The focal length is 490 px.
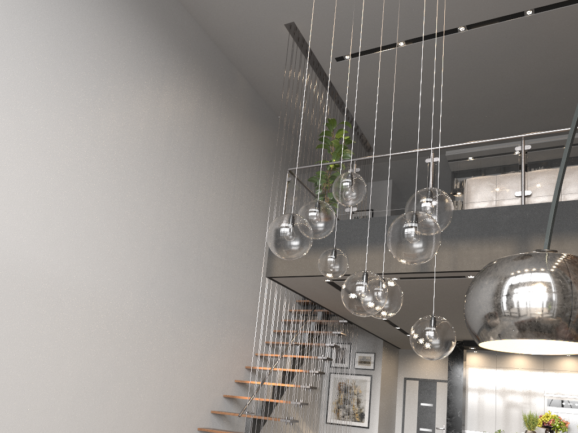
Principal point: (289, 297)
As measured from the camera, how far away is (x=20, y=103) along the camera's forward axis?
4.18 m

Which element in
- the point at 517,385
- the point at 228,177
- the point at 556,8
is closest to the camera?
the point at 556,8

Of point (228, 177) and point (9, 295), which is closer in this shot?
point (9, 295)

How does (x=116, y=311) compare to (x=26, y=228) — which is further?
(x=116, y=311)

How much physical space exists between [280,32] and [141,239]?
3.30 m

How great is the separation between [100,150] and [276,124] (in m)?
3.93

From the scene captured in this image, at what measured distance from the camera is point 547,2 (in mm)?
5528

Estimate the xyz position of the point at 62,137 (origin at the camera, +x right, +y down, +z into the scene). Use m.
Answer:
(-2.09, -1.47, 4.55)

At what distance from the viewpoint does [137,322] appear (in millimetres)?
5367

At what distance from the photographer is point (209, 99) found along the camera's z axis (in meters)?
6.57

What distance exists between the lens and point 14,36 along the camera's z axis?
414 centimetres

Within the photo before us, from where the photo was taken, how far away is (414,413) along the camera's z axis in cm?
1004

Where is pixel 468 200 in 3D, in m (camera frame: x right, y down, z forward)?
(1.72, -0.93, 4.74)

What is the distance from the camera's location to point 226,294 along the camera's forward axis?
688 centimetres

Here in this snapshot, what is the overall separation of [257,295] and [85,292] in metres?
3.21

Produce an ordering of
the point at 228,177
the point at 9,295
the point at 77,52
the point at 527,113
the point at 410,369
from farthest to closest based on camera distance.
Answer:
the point at 410,369 → the point at 527,113 → the point at 228,177 → the point at 77,52 → the point at 9,295

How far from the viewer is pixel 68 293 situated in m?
4.59

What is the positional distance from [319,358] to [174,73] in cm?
412

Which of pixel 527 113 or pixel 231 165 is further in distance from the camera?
pixel 527 113

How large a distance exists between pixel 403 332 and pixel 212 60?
16.7ft

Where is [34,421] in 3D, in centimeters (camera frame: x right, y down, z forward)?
(-220, 108, 428)

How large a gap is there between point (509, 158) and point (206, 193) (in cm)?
366

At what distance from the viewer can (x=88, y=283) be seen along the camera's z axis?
4.80 metres
